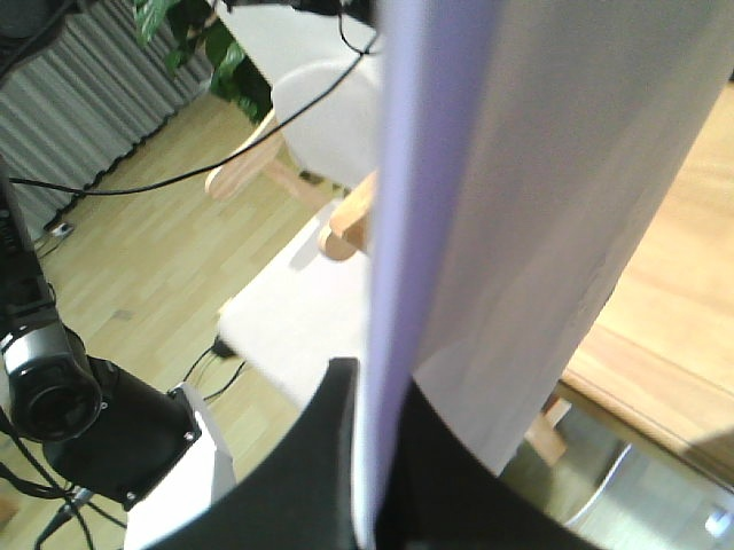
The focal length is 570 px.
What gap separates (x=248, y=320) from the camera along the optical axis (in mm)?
1310

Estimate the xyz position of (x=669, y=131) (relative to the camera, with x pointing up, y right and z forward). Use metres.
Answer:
(0.029, 0.071, 0.133)

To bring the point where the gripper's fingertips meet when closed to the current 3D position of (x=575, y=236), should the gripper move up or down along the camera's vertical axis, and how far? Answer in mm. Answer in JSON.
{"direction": "up", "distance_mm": 34}

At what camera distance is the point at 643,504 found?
1043 mm

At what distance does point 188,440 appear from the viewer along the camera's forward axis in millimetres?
515

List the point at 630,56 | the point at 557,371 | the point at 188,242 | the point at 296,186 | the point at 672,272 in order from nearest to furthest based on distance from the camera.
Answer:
1. the point at 630,56
2. the point at 557,371
3. the point at 672,272
4. the point at 296,186
5. the point at 188,242

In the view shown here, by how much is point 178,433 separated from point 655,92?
498 mm

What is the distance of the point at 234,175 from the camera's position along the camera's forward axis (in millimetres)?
1162

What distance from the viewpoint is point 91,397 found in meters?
0.436

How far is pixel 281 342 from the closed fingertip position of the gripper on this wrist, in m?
1.090

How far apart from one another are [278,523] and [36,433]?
432 millimetres

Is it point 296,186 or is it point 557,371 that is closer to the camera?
point 557,371

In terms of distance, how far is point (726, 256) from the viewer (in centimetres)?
38.0

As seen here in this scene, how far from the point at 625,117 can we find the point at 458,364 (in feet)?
0.184

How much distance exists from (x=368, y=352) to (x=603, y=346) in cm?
33.7

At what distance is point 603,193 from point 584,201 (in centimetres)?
1.0

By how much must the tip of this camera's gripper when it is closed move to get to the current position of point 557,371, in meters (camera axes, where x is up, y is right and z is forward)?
(-0.005, 0.059, 0.055)

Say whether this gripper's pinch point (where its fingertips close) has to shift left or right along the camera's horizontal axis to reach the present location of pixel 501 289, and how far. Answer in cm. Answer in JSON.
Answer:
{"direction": "right", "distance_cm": 2.4}

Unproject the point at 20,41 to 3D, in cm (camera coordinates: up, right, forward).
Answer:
(12.9, -20.5, 34.4)

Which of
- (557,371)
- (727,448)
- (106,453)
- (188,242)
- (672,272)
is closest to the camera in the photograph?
(557,371)

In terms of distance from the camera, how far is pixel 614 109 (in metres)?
0.101

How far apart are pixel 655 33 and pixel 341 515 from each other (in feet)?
0.294

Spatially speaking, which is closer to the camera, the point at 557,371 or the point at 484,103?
the point at 484,103

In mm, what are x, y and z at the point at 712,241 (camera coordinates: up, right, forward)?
(11, 239, 392)

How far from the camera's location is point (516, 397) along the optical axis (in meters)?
0.149

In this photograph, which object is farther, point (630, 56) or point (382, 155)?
point (630, 56)

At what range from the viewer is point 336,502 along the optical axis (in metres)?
0.068
